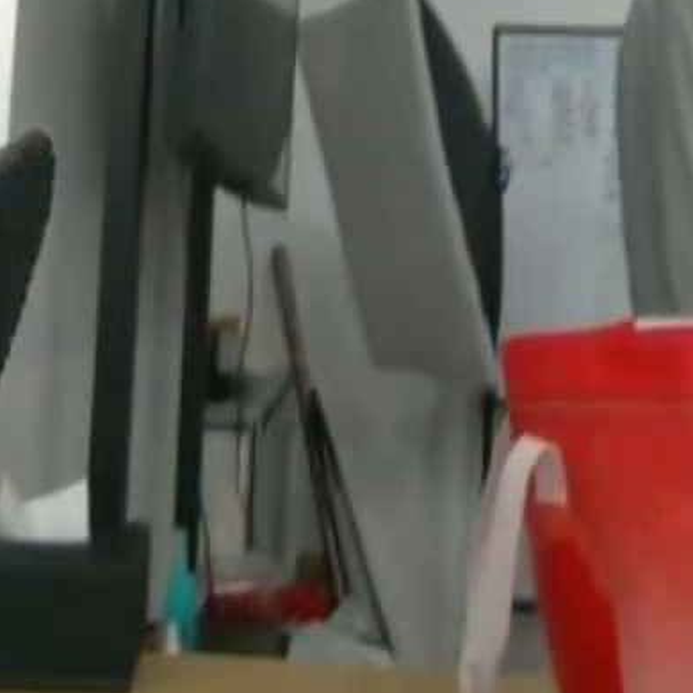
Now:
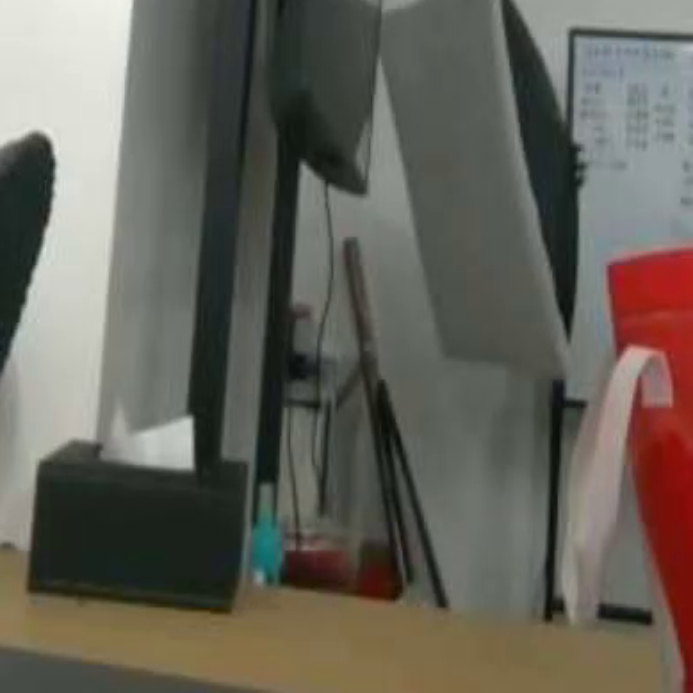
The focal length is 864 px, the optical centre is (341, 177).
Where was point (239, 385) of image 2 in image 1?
[152, 422]
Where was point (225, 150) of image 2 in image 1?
[122, 187]
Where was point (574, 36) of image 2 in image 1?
[498, 34]
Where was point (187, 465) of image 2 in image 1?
[82, 537]
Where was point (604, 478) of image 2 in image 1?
[497, 583]
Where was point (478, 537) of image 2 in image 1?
[413, 540]
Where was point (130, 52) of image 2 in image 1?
[13, 90]
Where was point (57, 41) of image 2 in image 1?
out of view
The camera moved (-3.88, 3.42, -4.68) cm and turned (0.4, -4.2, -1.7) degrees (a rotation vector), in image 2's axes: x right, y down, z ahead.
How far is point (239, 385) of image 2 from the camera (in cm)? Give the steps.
Match in image 1: (152, 422)
Lens distortion: small, but non-square pixels can throw off triangulation
Depth: about 144.2 cm
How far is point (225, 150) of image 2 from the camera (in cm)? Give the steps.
Match in image 1: (122, 187)
Lens distortion: small
Without the rotation = (122, 187) rotated by (-0.4, 4.2, 1.7) degrees = (188, 187)
Disparity in x = 188 - 225 = -37 px
Pixels from centre = 188 - 341 = -153 px
Depth = (focal length * move right - pixels from centre * move ahead) / disparity = (864 * (-3.88) - (-153) * (-4.68)) / (-37) = (-3352.32 - 716.04) / (-37) = -4068.36 / (-37) = 110.0 cm
